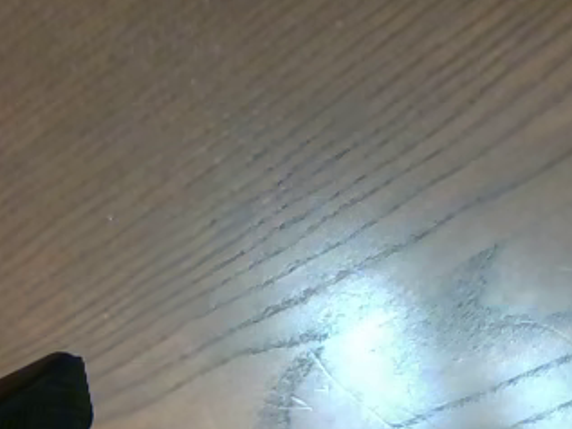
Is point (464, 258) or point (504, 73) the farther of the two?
point (464, 258)

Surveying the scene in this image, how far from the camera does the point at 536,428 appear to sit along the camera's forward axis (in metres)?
0.225

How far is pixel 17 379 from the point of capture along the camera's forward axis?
87 millimetres

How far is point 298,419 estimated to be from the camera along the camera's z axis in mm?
239

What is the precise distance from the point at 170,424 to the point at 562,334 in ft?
0.523

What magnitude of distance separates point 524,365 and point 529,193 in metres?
0.069

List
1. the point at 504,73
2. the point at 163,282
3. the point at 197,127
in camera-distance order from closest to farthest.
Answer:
the point at 504,73 → the point at 197,127 → the point at 163,282

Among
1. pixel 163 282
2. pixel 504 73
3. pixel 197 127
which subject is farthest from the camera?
pixel 163 282

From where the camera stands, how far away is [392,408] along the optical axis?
0.231 m

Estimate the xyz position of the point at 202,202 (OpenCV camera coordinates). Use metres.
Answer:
(-0.028, -0.004, 0.214)

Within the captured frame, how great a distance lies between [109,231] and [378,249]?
0.098m

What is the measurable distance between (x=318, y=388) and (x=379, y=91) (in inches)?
4.66

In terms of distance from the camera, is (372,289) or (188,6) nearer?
(188,6)

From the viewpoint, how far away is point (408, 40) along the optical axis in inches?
7.25

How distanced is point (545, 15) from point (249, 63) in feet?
0.317

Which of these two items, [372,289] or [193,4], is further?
[372,289]

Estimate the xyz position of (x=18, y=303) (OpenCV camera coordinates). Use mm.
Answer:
(-100, 34, 238)

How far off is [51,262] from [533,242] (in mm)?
177

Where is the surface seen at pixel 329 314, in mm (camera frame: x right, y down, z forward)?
(17, 37, 221)

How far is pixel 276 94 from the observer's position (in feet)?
0.645

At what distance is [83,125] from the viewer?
21.0 cm

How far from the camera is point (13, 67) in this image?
20.7 cm

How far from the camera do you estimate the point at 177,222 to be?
217mm
